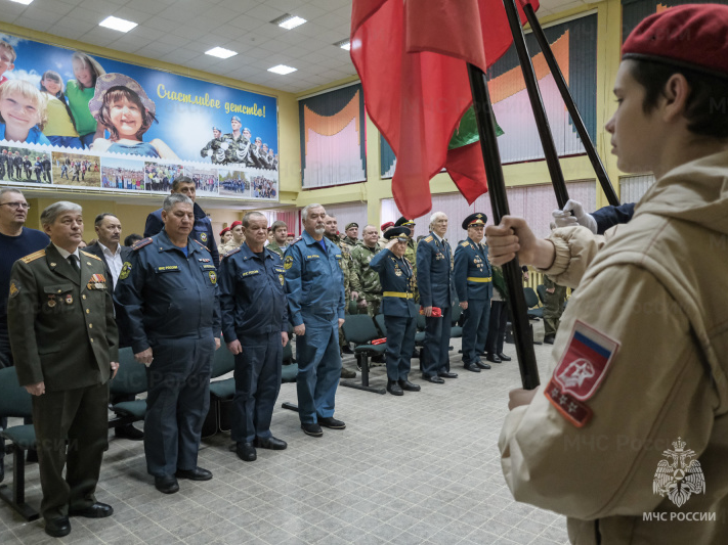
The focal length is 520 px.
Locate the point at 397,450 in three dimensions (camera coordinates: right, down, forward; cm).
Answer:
(24, 127, 368)

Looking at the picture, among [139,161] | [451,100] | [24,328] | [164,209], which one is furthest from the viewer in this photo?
[139,161]

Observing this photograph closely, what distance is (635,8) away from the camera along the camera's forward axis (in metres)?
8.48

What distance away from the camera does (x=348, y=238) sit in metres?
8.21

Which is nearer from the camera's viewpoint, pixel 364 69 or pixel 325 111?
pixel 364 69

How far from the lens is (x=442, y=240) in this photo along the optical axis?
6.04m

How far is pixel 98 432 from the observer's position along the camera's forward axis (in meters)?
2.79

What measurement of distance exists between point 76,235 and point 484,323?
16.1ft

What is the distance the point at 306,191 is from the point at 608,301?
45.3ft

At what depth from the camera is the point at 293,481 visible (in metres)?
3.19

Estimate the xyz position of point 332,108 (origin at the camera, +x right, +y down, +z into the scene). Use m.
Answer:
(-0.82, -4.22, 13.25)

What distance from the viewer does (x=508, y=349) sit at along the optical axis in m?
7.63

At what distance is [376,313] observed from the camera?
22.5ft

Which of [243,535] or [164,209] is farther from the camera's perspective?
[164,209]

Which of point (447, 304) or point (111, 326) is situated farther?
point (447, 304)

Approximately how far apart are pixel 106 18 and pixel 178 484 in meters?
9.23

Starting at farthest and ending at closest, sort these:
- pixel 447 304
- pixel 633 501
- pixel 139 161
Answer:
pixel 139 161
pixel 447 304
pixel 633 501

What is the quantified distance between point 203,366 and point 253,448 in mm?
771

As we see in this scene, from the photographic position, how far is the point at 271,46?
1093 centimetres

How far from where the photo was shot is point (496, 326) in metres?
6.83

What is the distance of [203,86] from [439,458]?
36.0 feet

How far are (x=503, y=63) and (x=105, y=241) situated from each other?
8.16m

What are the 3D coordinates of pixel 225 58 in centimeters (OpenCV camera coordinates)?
(-309, -478, 1140)
